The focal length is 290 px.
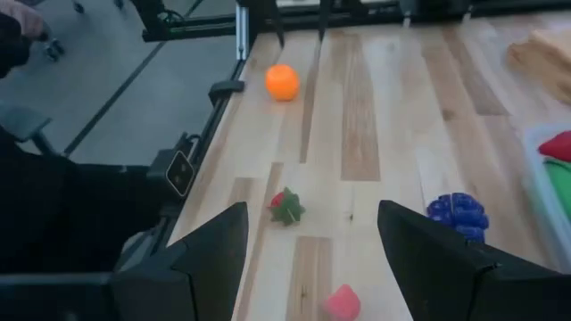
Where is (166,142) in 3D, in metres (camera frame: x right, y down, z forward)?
(-0.752, -0.129, 1.812)

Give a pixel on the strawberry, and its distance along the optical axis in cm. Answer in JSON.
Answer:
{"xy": [285, 207], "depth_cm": 30.0}

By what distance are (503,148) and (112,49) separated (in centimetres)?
341.4

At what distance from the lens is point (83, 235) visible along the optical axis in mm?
659

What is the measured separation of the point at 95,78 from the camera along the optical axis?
2518 millimetres

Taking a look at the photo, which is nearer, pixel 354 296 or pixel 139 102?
pixel 354 296

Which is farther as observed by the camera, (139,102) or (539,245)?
(139,102)

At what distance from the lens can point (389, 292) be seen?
0.256 meters

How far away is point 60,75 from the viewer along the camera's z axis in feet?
8.691

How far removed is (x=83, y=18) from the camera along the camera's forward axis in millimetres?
3611

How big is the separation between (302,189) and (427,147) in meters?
0.167

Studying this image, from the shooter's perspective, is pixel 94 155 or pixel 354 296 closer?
pixel 354 296

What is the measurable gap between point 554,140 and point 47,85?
3.371 metres

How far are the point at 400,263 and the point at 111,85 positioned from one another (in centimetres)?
282.6

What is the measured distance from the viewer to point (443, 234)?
0.076m

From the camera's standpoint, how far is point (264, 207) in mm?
334

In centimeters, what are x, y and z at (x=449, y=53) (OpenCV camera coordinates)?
(27.8, -18.6, 49.1)

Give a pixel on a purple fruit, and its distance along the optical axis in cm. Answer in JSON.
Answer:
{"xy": [458, 214], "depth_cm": 25.0}

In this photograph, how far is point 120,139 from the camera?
6.205 feet

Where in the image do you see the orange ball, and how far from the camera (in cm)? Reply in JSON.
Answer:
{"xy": [281, 82], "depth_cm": 43.7}
